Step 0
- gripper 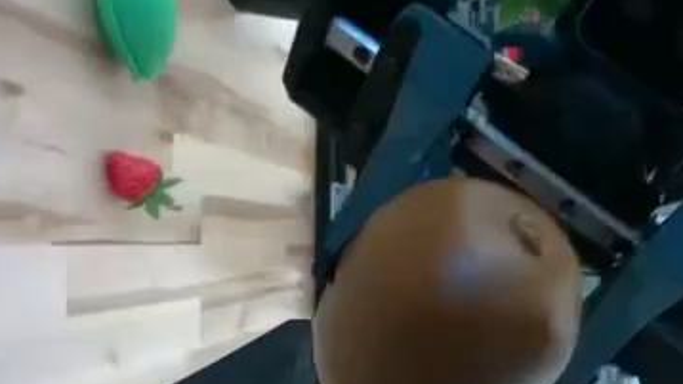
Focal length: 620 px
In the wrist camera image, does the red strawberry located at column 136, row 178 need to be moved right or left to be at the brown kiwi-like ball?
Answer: right
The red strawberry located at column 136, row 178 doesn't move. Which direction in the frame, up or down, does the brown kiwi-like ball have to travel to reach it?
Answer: up
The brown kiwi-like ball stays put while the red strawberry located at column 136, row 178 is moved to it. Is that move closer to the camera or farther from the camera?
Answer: closer
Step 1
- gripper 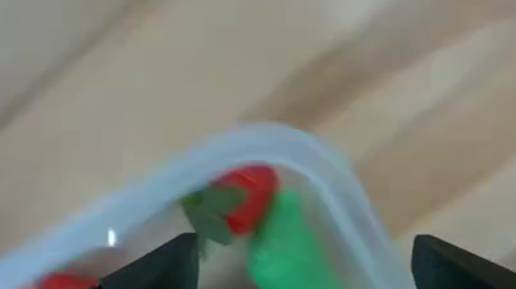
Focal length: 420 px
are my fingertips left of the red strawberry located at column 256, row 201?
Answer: no
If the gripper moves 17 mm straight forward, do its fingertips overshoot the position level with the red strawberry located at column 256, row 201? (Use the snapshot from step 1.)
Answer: no
